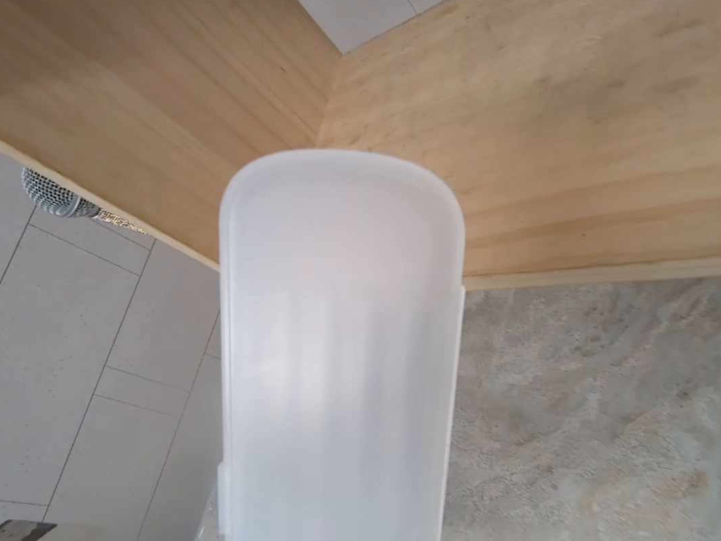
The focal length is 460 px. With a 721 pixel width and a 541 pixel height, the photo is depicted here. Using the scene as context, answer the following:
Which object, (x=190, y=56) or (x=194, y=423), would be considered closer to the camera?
(x=190, y=56)

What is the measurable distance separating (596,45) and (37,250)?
0.628 metres

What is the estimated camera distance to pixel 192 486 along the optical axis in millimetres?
699

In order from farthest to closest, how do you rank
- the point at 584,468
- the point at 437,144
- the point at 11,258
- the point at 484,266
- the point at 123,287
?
the point at 123,287 > the point at 11,258 > the point at 584,468 > the point at 437,144 > the point at 484,266

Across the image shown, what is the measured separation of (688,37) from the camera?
0.197m

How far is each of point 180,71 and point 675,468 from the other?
0.412m

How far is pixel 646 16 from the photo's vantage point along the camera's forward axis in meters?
0.217

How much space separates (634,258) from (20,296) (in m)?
0.655

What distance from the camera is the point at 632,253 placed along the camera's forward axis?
0.574 ft

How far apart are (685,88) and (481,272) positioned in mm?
108

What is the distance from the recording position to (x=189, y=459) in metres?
0.699

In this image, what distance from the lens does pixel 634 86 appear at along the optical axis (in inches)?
8.10

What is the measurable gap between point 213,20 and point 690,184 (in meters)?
0.288

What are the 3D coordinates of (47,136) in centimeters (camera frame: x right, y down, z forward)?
(-15.2, -5.9, 25.3)

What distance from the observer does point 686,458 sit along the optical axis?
0.296 meters

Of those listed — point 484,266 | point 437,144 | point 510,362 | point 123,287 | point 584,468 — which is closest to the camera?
point 484,266

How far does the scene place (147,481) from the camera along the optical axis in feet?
2.161

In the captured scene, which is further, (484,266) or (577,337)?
(577,337)

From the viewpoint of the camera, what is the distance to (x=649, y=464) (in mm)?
310

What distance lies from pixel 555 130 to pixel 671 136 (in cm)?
5.4

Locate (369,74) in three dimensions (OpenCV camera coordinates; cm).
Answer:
(0.8, -13.1, 36.3)

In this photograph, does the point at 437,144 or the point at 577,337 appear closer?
the point at 437,144

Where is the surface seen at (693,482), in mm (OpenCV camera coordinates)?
(236, 139, 287)
